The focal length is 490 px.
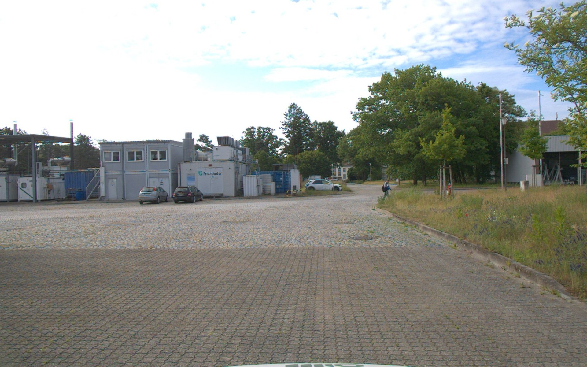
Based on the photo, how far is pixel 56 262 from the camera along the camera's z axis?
9.70 meters

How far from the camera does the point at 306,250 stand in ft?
35.1

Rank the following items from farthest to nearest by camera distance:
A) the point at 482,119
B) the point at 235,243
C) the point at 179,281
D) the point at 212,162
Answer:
1. the point at 482,119
2. the point at 212,162
3. the point at 235,243
4. the point at 179,281

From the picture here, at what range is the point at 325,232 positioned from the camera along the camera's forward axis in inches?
569

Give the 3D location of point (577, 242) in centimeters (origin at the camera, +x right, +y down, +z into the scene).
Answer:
(420, 89, 741)

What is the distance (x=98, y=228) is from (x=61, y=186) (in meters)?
46.8

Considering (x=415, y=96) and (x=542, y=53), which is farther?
(x=415, y=96)

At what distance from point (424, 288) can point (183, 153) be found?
2003 inches

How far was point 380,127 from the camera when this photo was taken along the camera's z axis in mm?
70071

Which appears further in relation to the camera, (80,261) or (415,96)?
(415,96)

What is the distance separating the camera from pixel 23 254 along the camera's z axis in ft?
35.4

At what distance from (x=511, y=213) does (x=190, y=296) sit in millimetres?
8242

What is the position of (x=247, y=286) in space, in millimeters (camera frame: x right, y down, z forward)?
(-734, 1469, 7171)

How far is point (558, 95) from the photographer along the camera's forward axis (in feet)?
28.4

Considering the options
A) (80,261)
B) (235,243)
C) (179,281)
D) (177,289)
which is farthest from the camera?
(235,243)

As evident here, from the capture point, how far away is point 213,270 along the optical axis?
8.57 metres

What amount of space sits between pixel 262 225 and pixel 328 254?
791cm

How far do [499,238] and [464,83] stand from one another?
202 ft

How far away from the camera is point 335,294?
6640 mm

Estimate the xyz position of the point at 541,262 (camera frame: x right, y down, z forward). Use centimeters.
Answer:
(363, 117, 738)

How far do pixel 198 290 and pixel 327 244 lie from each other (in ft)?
16.4

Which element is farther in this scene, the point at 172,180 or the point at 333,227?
the point at 172,180

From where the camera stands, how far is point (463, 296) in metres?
6.55
